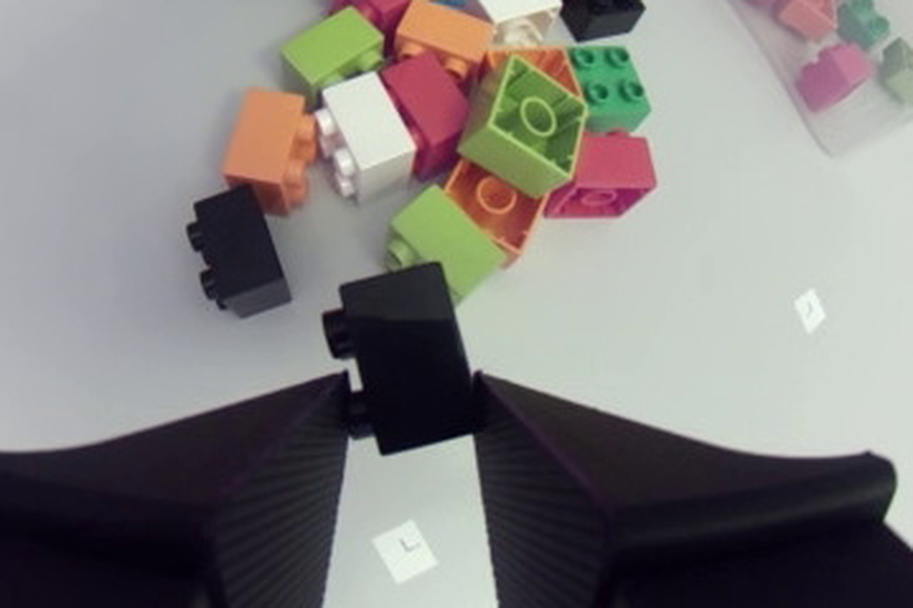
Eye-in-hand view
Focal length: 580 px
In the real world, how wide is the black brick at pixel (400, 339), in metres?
0.018 m
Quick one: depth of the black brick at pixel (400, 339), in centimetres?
9.7 cm
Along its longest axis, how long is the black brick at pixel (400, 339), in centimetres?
3.0 cm
